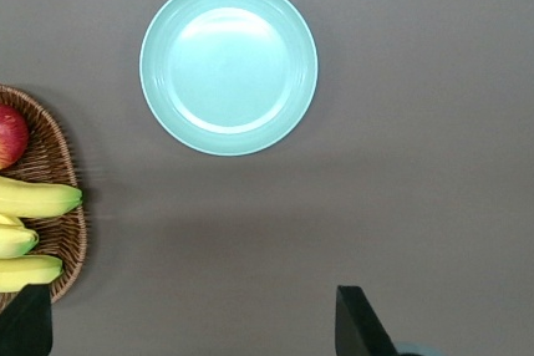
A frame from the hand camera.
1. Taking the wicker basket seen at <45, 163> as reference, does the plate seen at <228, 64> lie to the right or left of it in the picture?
Right
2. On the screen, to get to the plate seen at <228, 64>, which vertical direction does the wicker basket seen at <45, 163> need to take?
Up
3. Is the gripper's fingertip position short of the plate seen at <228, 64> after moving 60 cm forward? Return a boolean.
False
